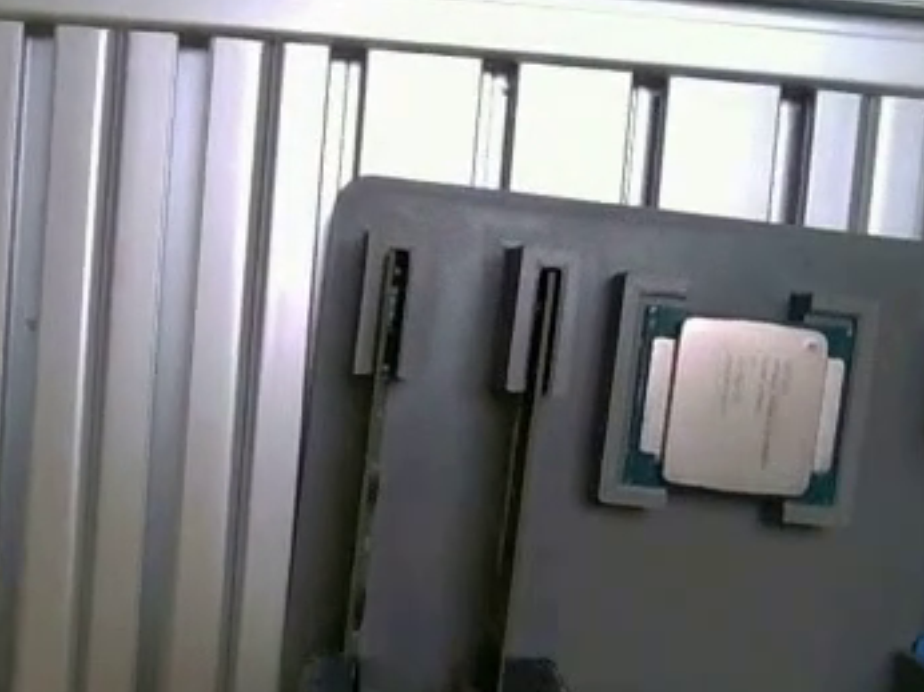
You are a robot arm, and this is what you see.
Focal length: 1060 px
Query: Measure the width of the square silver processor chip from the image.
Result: About 3.8 cm across.
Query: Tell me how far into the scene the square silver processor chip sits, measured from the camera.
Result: About 25.8 cm from the camera.
